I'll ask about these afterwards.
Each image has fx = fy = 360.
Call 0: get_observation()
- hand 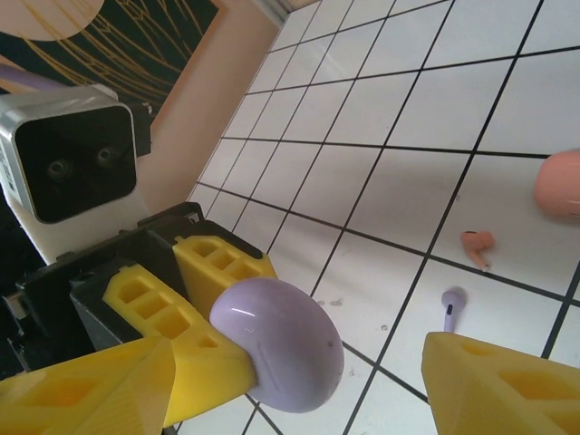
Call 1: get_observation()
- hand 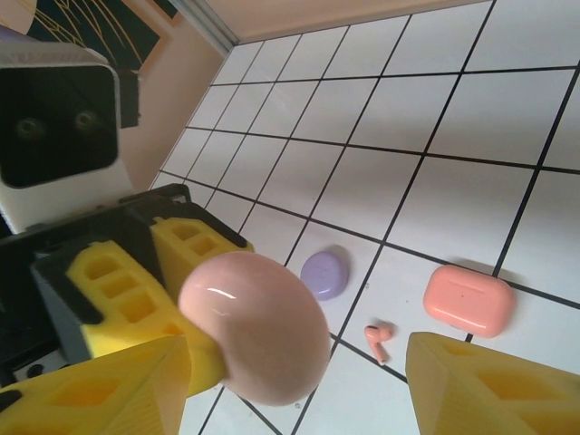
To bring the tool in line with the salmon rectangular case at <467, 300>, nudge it right.
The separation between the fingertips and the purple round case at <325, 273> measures 25.4 cm.
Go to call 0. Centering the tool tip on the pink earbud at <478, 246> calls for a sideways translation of 13.8 cm to the right.
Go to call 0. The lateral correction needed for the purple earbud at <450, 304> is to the right.
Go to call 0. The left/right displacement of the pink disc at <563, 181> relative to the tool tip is 17.7 cm to the right.
